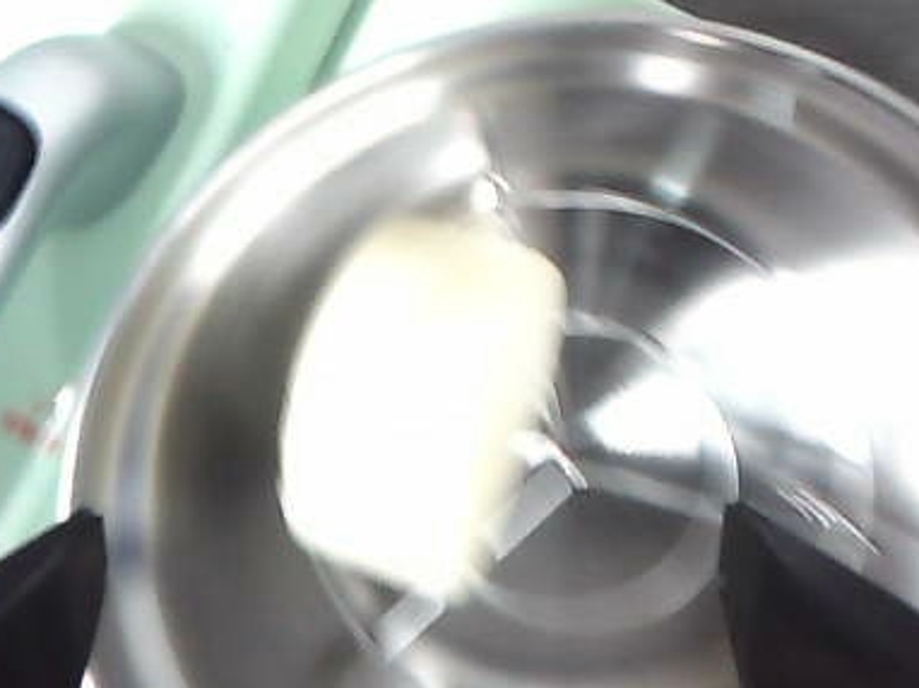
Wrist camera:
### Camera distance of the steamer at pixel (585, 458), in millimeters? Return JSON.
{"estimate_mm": 203}

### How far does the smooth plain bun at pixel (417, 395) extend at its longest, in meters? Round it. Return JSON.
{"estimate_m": 0.07}

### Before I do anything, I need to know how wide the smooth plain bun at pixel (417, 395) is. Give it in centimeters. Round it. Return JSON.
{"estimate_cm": 4}

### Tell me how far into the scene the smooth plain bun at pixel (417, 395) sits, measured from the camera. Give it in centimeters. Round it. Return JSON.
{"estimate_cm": 18}

